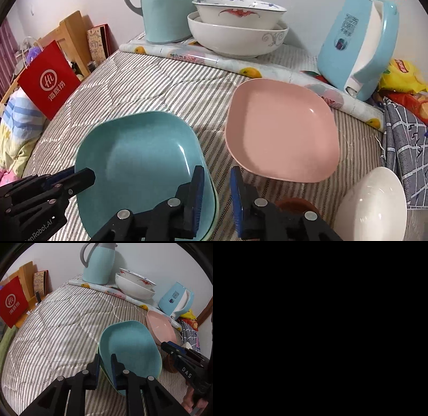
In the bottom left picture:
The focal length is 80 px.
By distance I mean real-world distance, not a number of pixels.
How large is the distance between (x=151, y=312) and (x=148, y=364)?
0.208 metres

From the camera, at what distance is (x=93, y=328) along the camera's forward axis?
19.8 cm

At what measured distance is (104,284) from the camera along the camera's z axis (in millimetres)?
329

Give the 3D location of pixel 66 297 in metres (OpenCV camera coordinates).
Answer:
(-0.131, -0.127, 0.234)

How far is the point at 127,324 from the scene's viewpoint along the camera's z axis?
15.6 centimetres

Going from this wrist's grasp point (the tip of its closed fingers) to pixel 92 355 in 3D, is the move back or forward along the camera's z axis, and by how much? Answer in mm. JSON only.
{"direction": "forward", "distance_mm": 33}

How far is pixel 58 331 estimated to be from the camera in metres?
0.169

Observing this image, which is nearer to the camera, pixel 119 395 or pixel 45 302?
pixel 119 395

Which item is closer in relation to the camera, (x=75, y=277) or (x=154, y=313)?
(x=154, y=313)

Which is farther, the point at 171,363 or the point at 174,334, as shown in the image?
the point at 174,334

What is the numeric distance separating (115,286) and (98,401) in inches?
17.27

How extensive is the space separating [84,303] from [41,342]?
0.554 ft

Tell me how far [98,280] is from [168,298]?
0.350 metres

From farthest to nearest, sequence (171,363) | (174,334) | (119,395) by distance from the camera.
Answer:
(174,334) → (171,363) → (119,395)

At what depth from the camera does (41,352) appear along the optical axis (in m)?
0.135

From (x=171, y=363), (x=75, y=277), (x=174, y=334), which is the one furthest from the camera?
(x=75, y=277)

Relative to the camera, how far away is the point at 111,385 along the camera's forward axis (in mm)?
138

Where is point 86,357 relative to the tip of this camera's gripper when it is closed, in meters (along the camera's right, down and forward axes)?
(-0.037, 0.009, 0.028)

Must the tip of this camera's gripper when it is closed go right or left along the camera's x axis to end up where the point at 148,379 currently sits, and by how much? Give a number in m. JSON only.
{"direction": "right", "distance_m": 0.041}

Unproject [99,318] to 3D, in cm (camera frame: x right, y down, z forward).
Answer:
(-1.7, -4.5, 21.7)

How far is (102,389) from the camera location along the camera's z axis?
0.428ft

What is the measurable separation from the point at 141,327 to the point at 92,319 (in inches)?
4.87

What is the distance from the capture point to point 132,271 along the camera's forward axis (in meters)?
0.323

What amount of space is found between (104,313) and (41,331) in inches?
7.18

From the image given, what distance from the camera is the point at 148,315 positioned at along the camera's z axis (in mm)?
267

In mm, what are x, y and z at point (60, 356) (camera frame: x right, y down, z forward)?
(-91, 43, 144)

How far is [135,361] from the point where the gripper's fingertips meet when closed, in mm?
65
